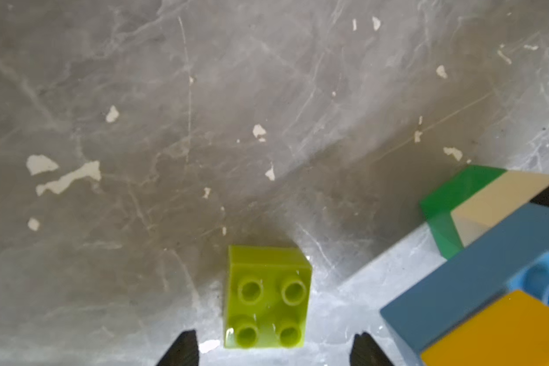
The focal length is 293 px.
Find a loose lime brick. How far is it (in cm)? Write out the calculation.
Position in the image: (269, 297)
Opposite edges: (225, 297), (309, 299)
Size in the image = sqrt((309 - 225)**2 + (299 - 297)**2) = 84 px
Actual size ~ 3.1 cm
Depth = focal length * actual size / size in the image = 293 * 3.1 / 84 = 10.8 cm
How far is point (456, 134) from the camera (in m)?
0.137
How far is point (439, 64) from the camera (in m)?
0.130
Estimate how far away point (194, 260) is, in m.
0.122
